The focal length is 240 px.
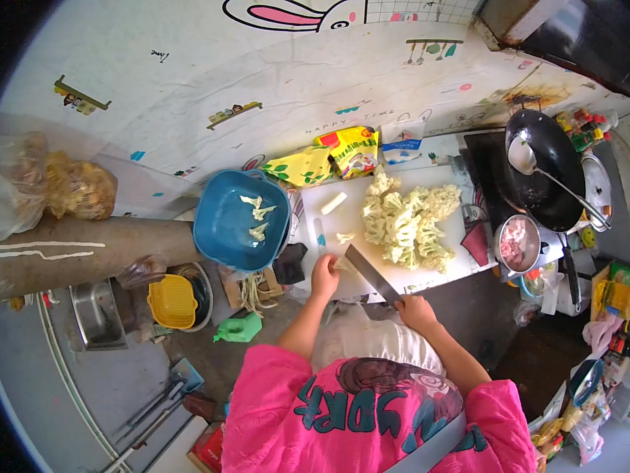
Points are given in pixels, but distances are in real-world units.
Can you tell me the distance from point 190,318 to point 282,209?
0.702m

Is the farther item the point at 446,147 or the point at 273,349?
the point at 446,147

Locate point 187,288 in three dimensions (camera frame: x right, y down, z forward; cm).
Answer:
(-53.1, 20.4, 88.7)

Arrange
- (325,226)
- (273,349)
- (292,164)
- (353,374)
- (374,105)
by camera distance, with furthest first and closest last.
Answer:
(325,226) → (292,164) → (374,105) → (273,349) → (353,374)

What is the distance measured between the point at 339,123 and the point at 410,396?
49.2cm

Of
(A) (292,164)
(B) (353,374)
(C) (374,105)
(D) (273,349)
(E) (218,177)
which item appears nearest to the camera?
(B) (353,374)

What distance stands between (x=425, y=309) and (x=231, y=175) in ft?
1.825

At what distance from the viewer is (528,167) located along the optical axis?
1.418 feet

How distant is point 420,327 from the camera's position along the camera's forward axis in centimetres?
44.4

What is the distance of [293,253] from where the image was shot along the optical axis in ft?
2.186

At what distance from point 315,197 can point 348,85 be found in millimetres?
363

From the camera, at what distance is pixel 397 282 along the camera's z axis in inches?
24.72

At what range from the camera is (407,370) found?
0.913ft

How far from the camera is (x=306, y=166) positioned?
535 mm

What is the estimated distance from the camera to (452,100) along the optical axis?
41.9cm

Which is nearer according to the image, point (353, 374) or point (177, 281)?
point (353, 374)

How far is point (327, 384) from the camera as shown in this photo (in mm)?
279

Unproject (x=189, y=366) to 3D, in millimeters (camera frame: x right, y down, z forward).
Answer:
(-906, 881, 1359)

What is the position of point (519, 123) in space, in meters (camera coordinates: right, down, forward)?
(0.500, -0.301, 0.399)

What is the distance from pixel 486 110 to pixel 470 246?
0.399m

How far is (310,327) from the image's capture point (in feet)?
1.474

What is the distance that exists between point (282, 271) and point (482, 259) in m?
0.583
